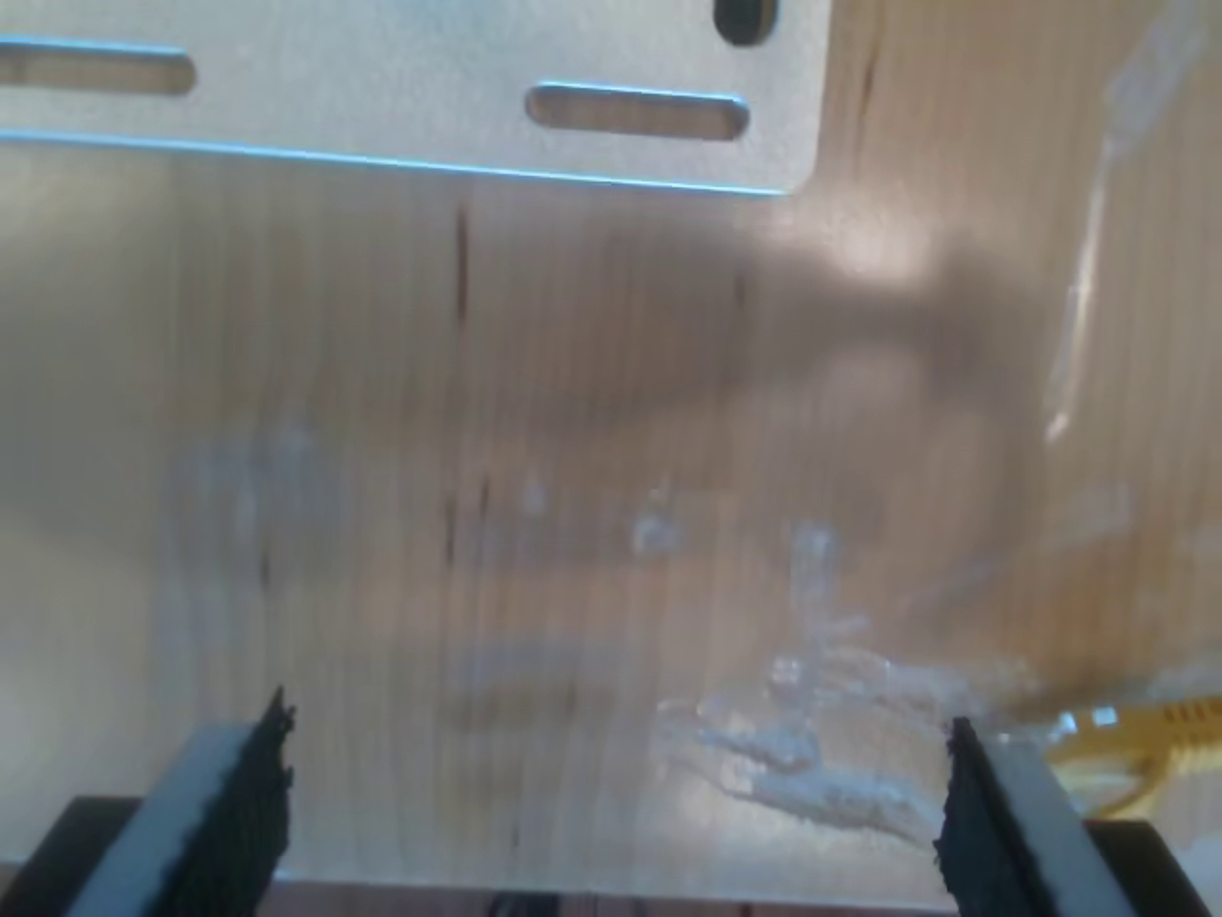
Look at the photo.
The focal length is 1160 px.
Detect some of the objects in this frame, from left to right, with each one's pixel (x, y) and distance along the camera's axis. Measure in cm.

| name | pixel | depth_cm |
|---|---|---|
| silver metal plate | [409, 83] | 16.4 |
| yellow cable connector | [1112, 761] | 19.0 |

